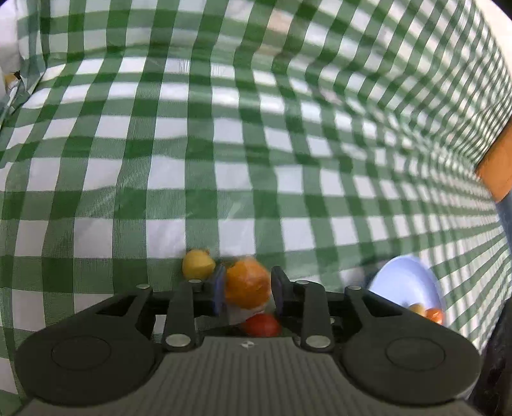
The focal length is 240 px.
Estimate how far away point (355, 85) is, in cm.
36.5
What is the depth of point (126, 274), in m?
0.157
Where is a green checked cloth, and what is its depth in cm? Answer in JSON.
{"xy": [317, 139], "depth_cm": 29.2}
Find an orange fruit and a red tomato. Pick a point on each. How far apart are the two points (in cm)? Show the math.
Orange fruit: at (248, 289), depth ≈ 16.5 cm
Red tomato: at (262, 324), depth ≈ 16.3 cm
Gap in the image plane ≈ 2.9 cm
Depth gap = 16.5 - 16.3 = 0.2 cm
Total distance = √(gap in the image plane² + depth gap²) = √(2.9² + 0.2²) = 2.9 cm
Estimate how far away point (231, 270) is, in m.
0.172
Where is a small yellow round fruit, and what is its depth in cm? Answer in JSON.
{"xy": [198, 265], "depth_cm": 16.6}
